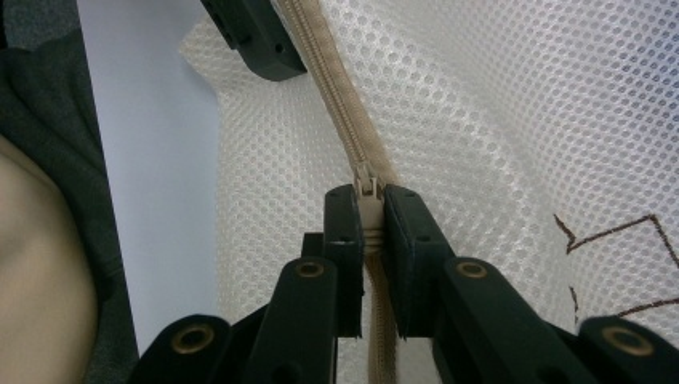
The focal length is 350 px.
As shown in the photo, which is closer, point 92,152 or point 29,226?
point 29,226

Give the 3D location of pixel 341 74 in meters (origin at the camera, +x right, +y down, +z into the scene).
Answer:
(0.001, -0.036, 0.108)

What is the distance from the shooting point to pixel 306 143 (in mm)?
153

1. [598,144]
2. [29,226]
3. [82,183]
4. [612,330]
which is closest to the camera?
[612,330]

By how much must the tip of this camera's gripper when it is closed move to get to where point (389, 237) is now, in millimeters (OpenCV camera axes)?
(4, 5, -23)

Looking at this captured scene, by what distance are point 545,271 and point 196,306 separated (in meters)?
0.140

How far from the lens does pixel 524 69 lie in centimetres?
16.0

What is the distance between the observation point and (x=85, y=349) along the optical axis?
19.2 centimetres

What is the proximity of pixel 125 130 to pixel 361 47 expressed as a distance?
120 mm

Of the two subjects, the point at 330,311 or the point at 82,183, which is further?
the point at 82,183

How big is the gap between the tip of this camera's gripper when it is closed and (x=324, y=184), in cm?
4.0

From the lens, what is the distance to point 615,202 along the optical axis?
14.5cm

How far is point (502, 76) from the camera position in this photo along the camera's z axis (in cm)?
16.4

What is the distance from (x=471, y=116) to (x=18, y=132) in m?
0.286

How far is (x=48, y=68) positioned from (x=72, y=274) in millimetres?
154

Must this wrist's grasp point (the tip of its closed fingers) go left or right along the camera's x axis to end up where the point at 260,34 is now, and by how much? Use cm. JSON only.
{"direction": "left", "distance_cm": 3.8}

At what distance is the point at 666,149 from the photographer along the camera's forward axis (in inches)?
5.68

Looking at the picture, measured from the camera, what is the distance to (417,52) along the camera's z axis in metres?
0.107

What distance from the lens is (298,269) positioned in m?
0.070

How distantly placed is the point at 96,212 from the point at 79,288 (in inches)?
2.39

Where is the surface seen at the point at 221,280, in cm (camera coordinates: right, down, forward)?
(-5.2, 4.0, 15.6)

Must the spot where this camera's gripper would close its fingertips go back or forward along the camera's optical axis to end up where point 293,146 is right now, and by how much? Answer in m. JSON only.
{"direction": "forward", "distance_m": 0.047}

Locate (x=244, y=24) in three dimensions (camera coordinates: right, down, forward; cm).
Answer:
(-3.7, -6.5, 13.4)

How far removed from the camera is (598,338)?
5.4 centimetres

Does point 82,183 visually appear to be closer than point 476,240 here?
No

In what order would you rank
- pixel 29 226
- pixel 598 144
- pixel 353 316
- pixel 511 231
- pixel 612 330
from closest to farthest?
1. pixel 612 330
2. pixel 353 316
3. pixel 511 231
4. pixel 598 144
5. pixel 29 226

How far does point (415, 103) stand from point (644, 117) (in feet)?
0.374
